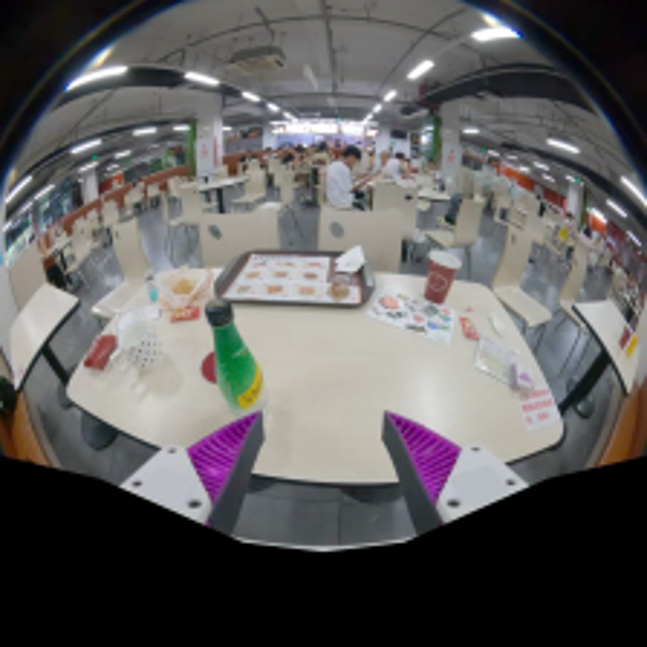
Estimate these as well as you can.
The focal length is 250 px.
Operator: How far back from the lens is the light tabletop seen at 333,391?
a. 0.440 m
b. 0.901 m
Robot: a
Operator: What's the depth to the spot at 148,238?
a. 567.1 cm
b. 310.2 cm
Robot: b
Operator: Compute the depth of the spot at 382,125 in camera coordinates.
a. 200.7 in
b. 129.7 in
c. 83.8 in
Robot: a
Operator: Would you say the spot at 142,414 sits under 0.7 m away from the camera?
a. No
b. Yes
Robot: b
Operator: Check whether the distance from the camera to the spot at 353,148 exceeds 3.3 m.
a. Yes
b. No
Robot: b
